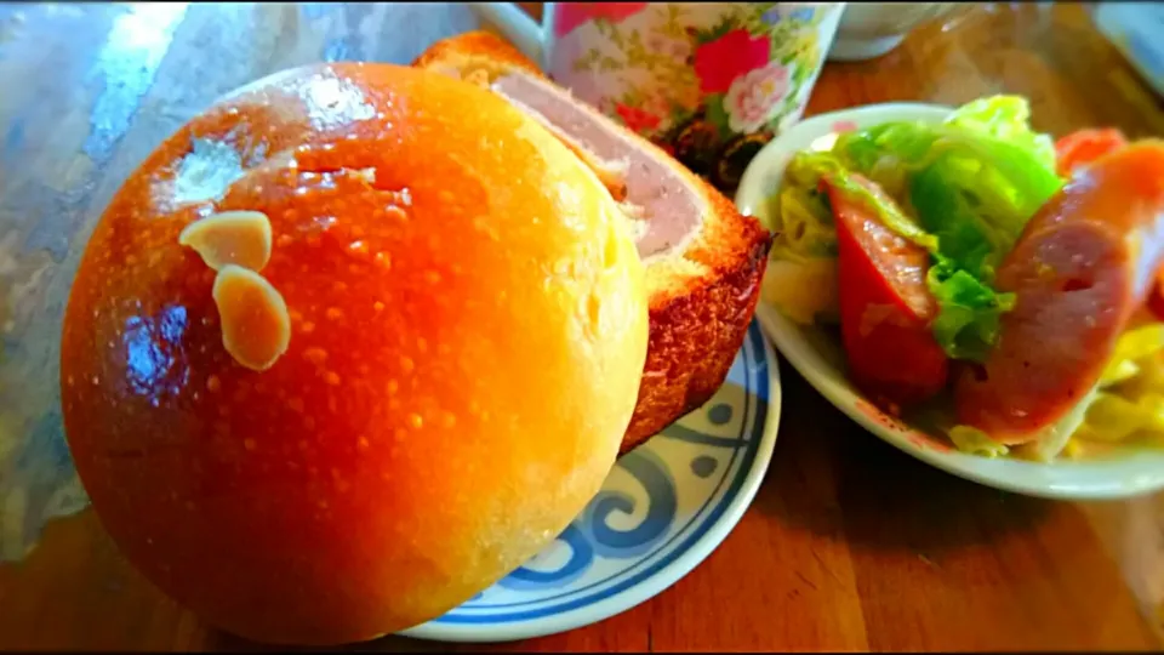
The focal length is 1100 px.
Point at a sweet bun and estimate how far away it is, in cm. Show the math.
Pixel: (352, 349)
Endpoints: (119, 544), (575, 160)
Span in the image = √((575 - 119)² + (544 - 160)²) = 596 px
Real span ≈ 9.7 cm
Depth = focal length · real span / span in the image = 1100 · 9.7 / 596 = 17.9 cm
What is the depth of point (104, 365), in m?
0.178
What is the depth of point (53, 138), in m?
0.241
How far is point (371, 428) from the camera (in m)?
0.173
